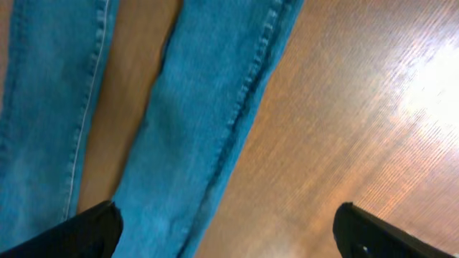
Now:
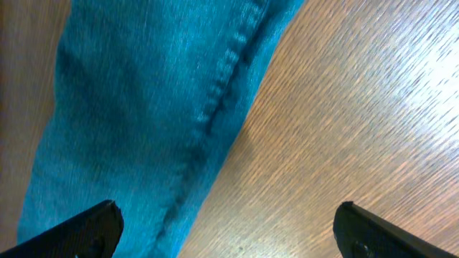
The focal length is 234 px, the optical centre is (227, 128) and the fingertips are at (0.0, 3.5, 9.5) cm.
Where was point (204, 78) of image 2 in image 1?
[230, 100]
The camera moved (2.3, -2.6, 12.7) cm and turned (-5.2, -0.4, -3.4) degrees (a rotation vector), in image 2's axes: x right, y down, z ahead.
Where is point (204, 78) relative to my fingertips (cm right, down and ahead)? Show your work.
Same point in image 1: (230, 100)
Lens distortion: small
With the camera's turn undone = (230, 100) rotated by (5.2, 0.4, 3.4) degrees = (234, 78)
Shift in x = 234 - 204 = 30 px
Pixels from centre = 234 - 227 = 7 px
Depth = (focal length · move right - pixels from centre · move ahead) / shift = (234 · 2.3 - 7 · 12.7) / 30 = (538.2 - 88.9) / 30 = 449.3 / 30 = 15.0 cm
Right of the camera = (x - centre x) · depth / focal length = (204 - 227) · 15.0 / 234 = -1.5 cm
Down from the camera = (y - centre y) · depth / focal length = (78 - 128) · 15.0 / 234 = -3.2 cm
From the fingertips = (right, down, depth) - fingertips = (-1.5, -3.2, 15.0) - (0.0, 3.5, 9.5) = (-1.5, -6.7, 5.5) cm
Between the fingers? no
